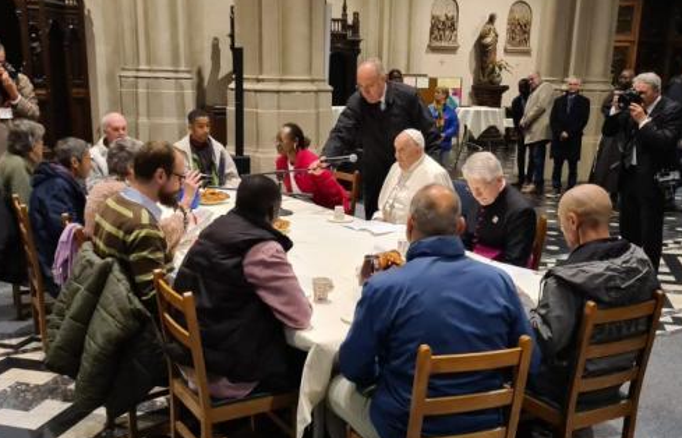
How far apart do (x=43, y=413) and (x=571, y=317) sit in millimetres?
2409

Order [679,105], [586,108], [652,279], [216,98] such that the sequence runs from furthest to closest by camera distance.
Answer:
[216,98] → [586,108] → [679,105] → [652,279]

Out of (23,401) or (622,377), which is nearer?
(622,377)

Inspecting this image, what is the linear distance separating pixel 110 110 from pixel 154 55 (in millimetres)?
1226

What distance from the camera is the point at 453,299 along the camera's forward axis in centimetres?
182

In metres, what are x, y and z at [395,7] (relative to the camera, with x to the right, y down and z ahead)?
(1.06, -4.13, 12.65)

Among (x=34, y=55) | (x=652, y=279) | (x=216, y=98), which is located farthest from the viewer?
(x=216, y=98)

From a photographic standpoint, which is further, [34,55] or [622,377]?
[34,55]

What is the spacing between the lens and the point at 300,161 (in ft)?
15.8

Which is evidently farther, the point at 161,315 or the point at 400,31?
the point at 400,31

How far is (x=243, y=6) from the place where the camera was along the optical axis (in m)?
6.86

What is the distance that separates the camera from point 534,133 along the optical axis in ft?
27.6

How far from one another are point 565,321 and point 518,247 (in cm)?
107

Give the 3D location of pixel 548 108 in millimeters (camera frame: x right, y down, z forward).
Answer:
(2677, -1430, 8369)

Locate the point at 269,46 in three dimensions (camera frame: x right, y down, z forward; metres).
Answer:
(-0.76, -1.83, 6.88)

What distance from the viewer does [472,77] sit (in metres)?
14.0

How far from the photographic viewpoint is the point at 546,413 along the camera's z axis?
232 centimetres

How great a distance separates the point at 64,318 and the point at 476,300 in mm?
1638

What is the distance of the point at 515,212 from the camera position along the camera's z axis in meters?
3.18

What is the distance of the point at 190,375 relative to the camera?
238cm

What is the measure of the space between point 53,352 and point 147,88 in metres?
8.72

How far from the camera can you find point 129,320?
7.87 feet

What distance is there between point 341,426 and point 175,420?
67 cm
